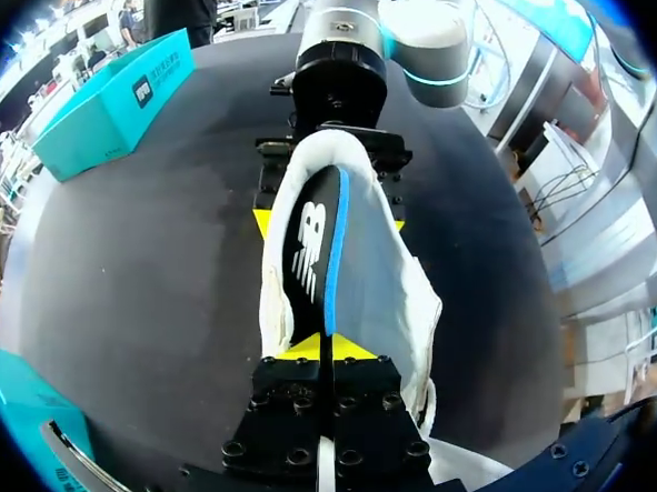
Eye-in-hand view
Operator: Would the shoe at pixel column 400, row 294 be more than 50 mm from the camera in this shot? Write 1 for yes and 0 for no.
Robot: 1
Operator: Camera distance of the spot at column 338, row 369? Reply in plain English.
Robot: Around 82 mm.
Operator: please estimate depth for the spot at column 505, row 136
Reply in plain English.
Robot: It's 1333 mm away.
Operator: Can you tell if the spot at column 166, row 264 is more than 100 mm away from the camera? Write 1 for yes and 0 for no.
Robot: 1
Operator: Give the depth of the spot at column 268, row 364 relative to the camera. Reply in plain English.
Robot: I'd estimate 83 mm.
